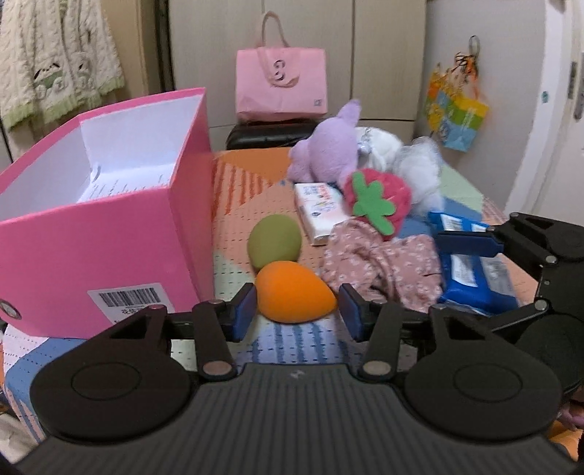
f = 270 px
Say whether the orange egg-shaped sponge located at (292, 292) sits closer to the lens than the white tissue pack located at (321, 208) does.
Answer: Yes
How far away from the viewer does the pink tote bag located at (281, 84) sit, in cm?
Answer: 84.1 centimeters
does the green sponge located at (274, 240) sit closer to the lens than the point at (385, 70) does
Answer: Yes
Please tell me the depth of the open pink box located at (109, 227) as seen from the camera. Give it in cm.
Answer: 10.0 centimeters
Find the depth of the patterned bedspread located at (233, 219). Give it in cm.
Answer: 27.0 centimeters
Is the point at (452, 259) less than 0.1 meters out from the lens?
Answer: No
